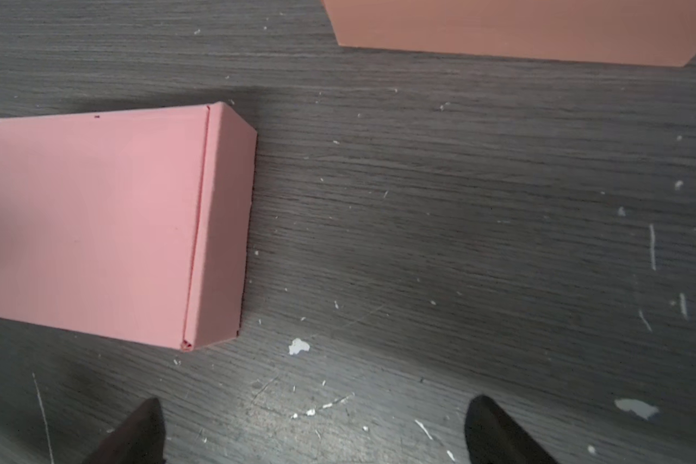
[INFO] the pink box at 107,229 L/R: left
[INFO] the pink box at 107,229 z distance from camera: 18 cm
